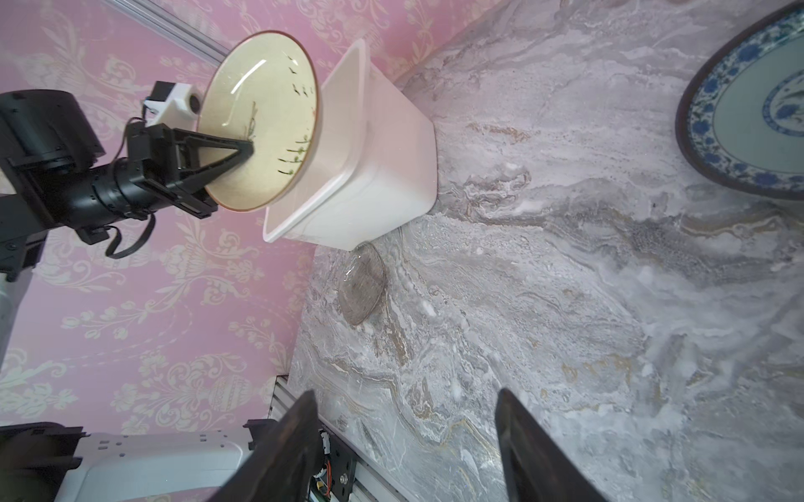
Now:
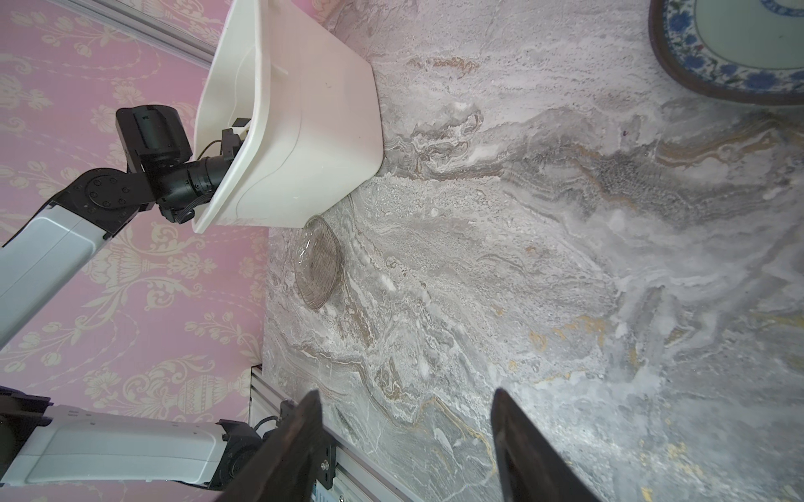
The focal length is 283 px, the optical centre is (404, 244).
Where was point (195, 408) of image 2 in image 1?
[222, 406]
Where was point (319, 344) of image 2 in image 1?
[352, 360]
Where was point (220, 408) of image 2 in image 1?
[243, 410]
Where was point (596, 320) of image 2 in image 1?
[624, 359]
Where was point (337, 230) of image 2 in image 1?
[384, 257]
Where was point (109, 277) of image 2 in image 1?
[179, 270]
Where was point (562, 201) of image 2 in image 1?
[598, 254]
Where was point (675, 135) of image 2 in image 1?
[697, 211]
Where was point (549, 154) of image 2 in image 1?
[588, 214]
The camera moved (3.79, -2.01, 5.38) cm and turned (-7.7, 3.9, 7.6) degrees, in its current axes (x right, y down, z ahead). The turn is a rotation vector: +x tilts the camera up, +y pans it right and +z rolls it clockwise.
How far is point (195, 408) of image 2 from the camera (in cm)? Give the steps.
Match in image 1: (222, 406)
Lens distortion: small, but non-square pixels can throw off triangulation
Estimated depth ~ 65.9 cm
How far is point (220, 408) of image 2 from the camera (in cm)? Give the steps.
Match in image 1: (243, 410)
Lens distortion: small, but non-square pixels can throw off triangulation
Estimated depth ~ 69.2 cm
